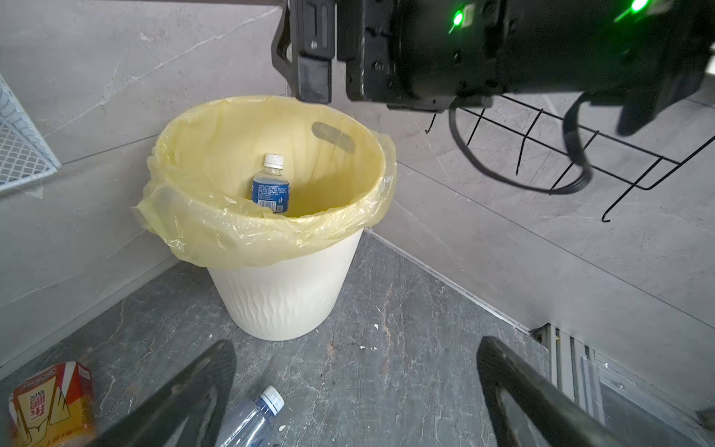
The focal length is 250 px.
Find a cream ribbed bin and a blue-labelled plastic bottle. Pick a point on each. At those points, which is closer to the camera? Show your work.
Cream ribbed bin: pixel (286, 302), depth ≈ 33.2 cm
Blue-labelled plastic bottle: pixel (271, 189), depth ≈ 41.1 cm
Compare the depths: 33.2 < 41.1
Closer to the camera: cream ribbed bin
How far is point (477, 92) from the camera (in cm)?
13.0
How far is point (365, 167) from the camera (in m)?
0.381
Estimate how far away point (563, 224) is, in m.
0.450
